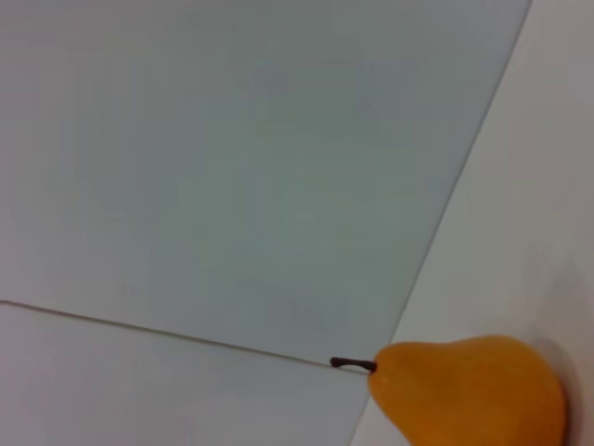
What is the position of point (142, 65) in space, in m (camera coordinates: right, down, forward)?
(-0.111, -0.109, 0.389)

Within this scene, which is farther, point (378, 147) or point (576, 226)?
point (378, 147)

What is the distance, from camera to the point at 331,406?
0.519 m

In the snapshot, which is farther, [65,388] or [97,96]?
[65,388]

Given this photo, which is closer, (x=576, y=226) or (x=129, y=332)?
(x=576, y=226)

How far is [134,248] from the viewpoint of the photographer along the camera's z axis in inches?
17.75

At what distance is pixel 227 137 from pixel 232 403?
25.3 centimetres

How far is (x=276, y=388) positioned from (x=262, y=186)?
19.7 centimetres

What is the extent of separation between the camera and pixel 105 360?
49.8 centimetres

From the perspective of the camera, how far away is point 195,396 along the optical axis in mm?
515

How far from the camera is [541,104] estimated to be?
1.061 ft

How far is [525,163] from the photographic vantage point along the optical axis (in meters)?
0.325

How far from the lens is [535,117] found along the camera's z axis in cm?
32.6

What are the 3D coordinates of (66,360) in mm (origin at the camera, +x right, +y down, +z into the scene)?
(-208, 119, 498)

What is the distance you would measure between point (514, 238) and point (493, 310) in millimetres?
43

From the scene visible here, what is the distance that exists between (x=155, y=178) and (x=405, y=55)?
0.202 metres

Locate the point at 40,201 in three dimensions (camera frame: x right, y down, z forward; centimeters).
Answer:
(-20.2, -1.8, 43.5)

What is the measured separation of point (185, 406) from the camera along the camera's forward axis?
1.704 ft

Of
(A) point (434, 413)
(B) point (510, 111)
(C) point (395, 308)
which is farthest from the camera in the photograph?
(C) point (395, 308)

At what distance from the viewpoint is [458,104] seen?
0.397 m

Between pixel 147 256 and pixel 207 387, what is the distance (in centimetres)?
14.0

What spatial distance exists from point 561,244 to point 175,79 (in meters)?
0.269

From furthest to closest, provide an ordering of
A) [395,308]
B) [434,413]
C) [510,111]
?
[395,308] → [510,111] → [434,413]
